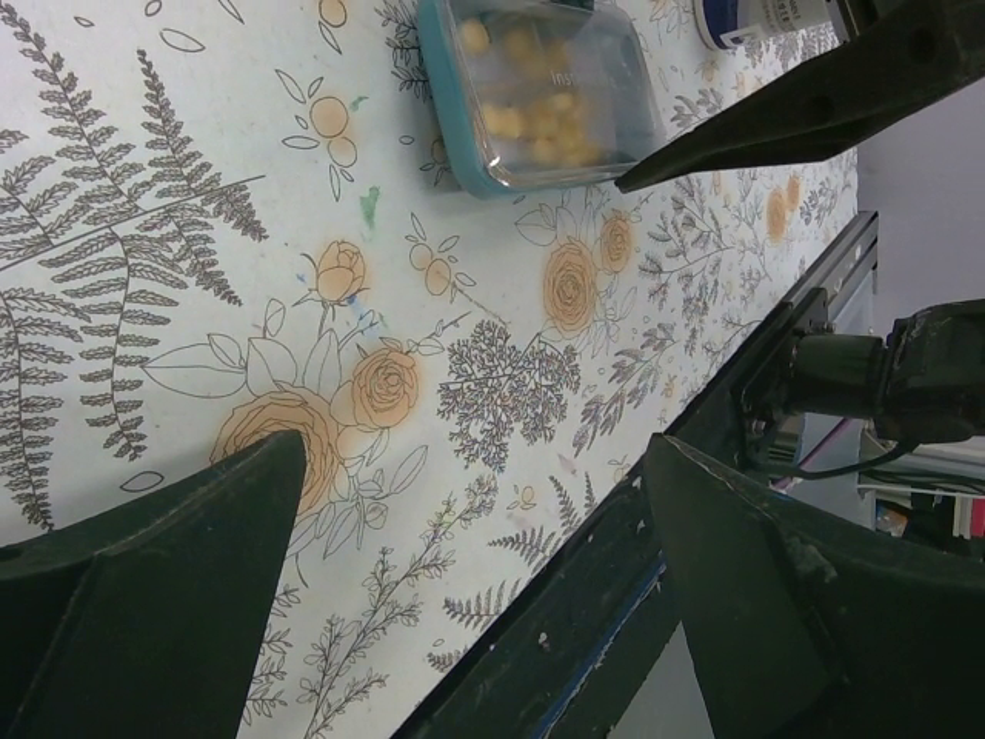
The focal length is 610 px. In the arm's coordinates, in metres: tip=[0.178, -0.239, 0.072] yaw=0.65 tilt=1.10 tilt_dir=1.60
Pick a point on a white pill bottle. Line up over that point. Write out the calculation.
White pill bottle: at (730, 23)
Where the gripper would land: (345, 425)
Offset right in the picture: about 0.221 m
Offset up in the picture: about 0.192 m
Picture right, in the arm's axes = (cos(yaw), sin(yaw)) = (cos(0.65), sin(0.65)) = (0.796, 0.605)
Picture up, in the arm's axes = (-sin(yaw), cos(yaw)) = (-0.605, 0.796)
Move = offset right * picture right + offset up * picture up = 0.221 * (0.796, 0.605) + 0.192 * (-0.605, 0.796) = (0.060, 0.287) m
New position = tip + move = (0.178, -0.239) + (0.060, 0.287) = (0.238, 0.048) m
Length of the move = sqrt(0.060^2 + 0.287^2) = 0.293 m
Lined up to begin with (within 0.02 m)? 0.293 >= 0.02, so no
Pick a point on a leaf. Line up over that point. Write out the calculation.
Leaf: at (190, 370)
Where the gripper would land: (345, 425)
Offset right in the picture: about -0.046 m
Offset up in the picture: about 0.019 m
Picture right, in the arm's axes = (cos(yaw), sin(yaw)) = (cos(0.65), sin(0.65)) = (0.796, 0.605)
Picture up, in the arm's axes = (-sin(yaw), cos(yaw)) = (-0.605, 0.796)
Move = offset right * picture right + offset up * picture up = -0.046 * (0.796, 0.605) + 0.019 * (-0.605, 0.796) = (-0.048, -0.013) m
New position = tip + move = (0.178, -0.239) + (-0.048, -0.013) = (0.130, -0.252) m
Length of the move = sqrt((-0.048)^2 + (-0.013)^2) = 0.050 m
Lined up to begin with (within 0.02 m)? 0.050 >= 0.02, so no
